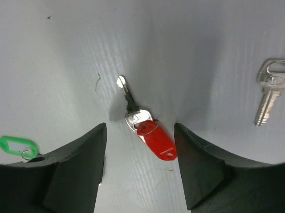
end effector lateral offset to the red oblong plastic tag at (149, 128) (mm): 8 right
